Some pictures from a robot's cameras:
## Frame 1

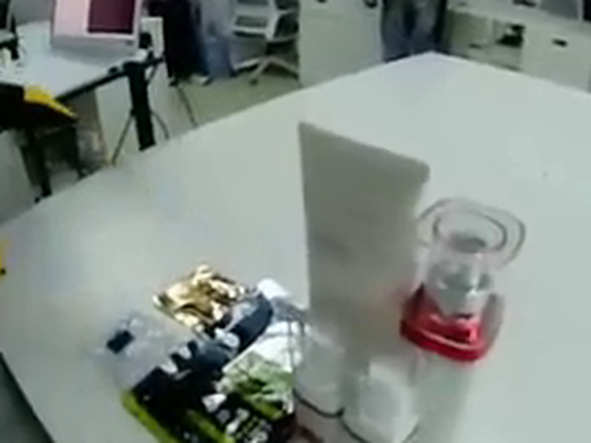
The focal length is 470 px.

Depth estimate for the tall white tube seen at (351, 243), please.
~7.2 inches
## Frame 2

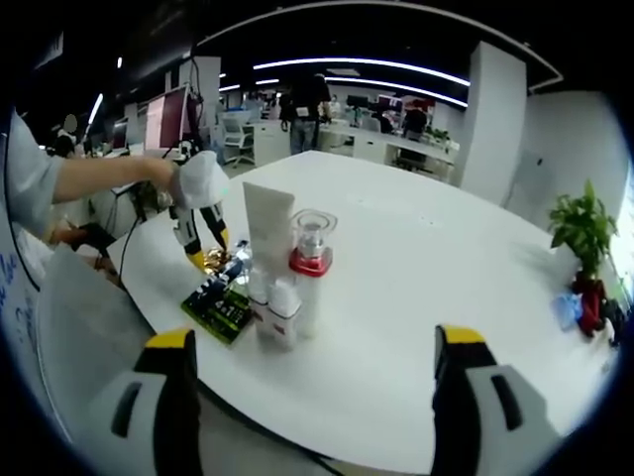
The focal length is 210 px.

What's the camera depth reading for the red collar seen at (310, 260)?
~7.4 inches
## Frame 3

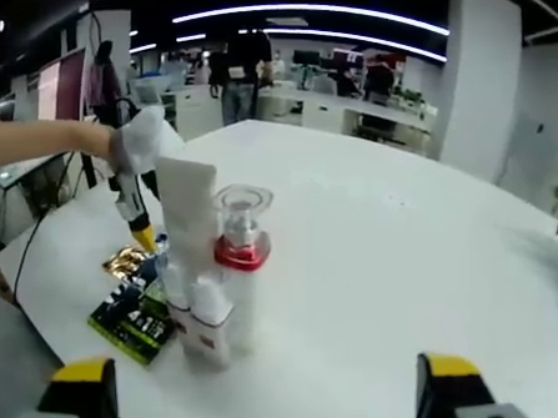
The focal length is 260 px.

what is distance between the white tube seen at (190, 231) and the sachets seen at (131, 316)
~6.3 inches
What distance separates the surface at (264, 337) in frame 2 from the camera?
~9.7 inches
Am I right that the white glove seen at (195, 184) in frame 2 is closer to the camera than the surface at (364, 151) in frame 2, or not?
Yes
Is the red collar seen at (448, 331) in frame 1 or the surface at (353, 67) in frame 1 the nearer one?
The red collar seen at (448, 331) in frame 1
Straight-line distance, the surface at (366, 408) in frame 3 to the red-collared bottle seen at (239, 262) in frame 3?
~7.3 inches
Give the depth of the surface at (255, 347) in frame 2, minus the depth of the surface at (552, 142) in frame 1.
-15.9 inches
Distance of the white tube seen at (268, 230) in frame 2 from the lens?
~7.7 inches
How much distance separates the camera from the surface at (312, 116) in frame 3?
~92.6 inches
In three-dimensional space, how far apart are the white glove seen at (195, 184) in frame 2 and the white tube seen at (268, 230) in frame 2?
~5.1 inches
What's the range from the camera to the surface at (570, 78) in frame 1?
~77.1 inches
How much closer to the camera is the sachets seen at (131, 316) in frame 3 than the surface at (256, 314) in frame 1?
4.1 inches
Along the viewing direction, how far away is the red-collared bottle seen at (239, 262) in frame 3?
~7.0 inches
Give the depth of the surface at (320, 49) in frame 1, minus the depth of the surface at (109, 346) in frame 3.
109.5 inches
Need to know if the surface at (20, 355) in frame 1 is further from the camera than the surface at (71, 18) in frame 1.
No
